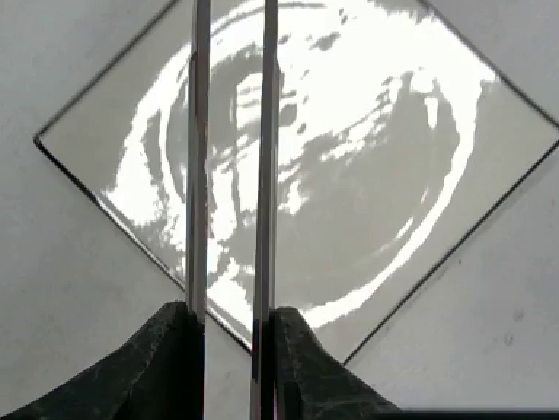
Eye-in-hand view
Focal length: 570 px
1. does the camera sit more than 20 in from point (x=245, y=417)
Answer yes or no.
No.
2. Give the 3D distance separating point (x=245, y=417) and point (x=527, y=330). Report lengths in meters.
About 0.178 m, straight-line.
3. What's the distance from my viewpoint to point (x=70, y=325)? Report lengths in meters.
It's roughly 0.330 m from the lens.
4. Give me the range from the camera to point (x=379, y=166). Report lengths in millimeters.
Roughly 337 mm.
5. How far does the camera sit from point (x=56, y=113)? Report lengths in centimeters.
The depth is 34.1 cm.
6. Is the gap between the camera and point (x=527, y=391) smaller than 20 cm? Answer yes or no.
No.
